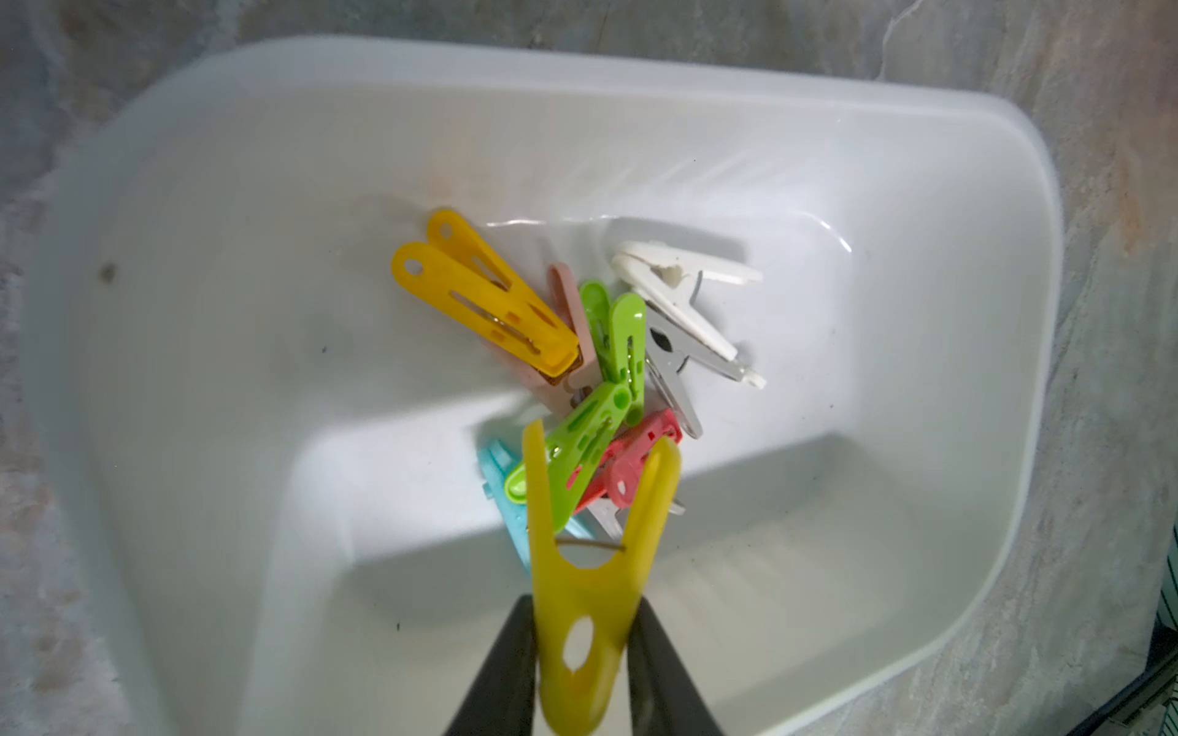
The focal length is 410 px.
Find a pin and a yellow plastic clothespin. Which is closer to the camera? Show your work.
Pin: pixel (615, 323), depth ≈ 13.5 cm
Yellow plastic clothespin: pixel (574, 594), depth ≈ 8.3 cm
Comparison: 8.3 < 13.5
Closer: yellow plastic clothespin
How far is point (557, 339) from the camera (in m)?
0.13
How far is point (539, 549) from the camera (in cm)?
8.7
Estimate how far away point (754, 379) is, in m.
0.17
